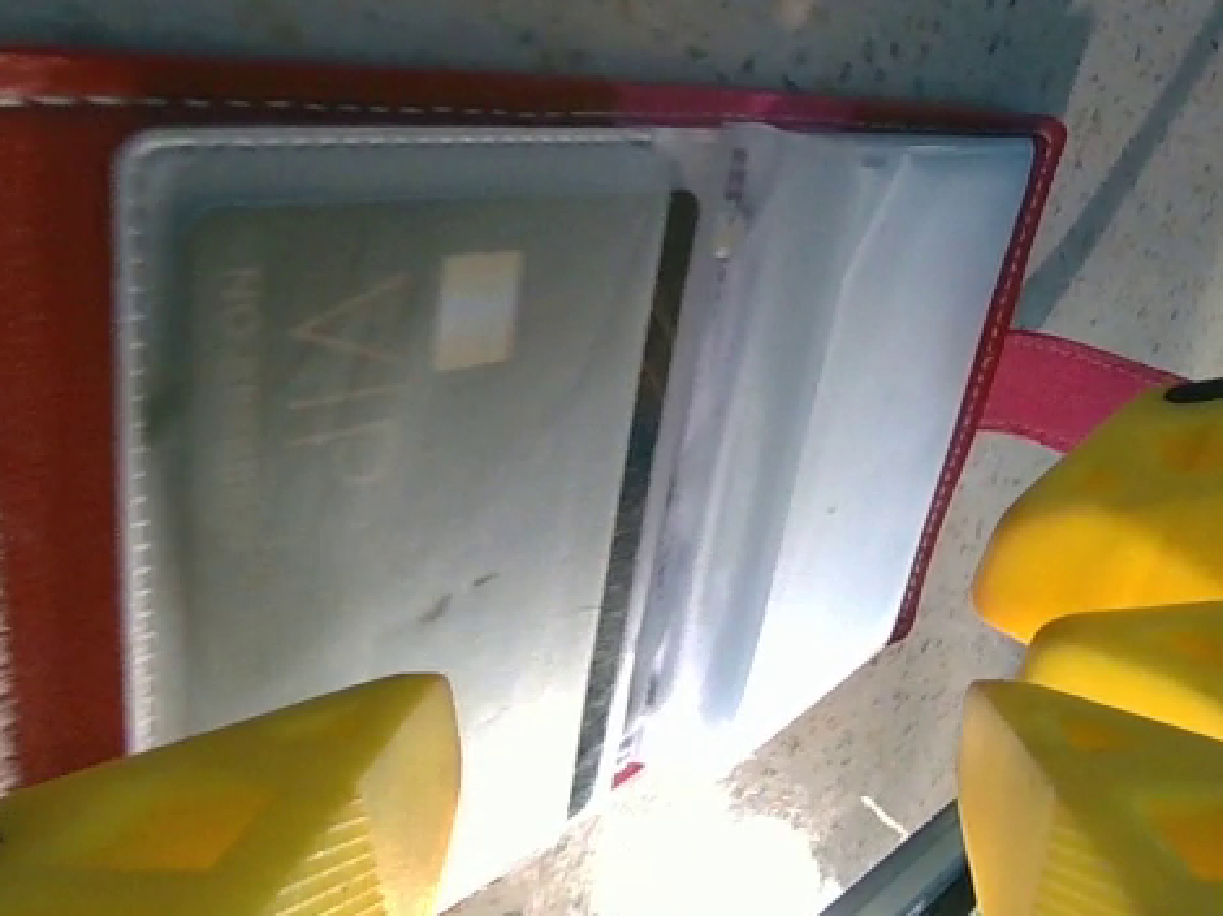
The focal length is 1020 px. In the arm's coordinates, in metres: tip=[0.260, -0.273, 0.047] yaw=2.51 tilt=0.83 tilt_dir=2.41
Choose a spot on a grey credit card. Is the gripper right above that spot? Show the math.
Grey credit card: pixel (407, 441)
Where the gripper would land: (525, 592)
Gap right in the image ≈ -0.010 m
Gap up in the image ≈ 0.025 m
Image right, in the arm's axes = (cos(yaw), sin(yaw)) = (cos(2.51), sin(2.51)) = (-0.807, 0.590)
Image up, in the arm's axes = (-sin(yaw), cos(yaw)) = (-0.590, -0.807)
Move = gap right × image right + gap up × image up = -0.010 × (-0.807, 0.590) + 0.025 × (-0.590, -0.807) = (-0.007, -0.026) m
Goal = tip + move = (0.260, -0.273) + (-0.007, -0.026) = (0.253, -0.299) m
Length of the move = √((-0.007)² + (-0.026)²) = 0.027 m
Lined up (within 0.02 m)? 0.027 ≥ 0.02, so no
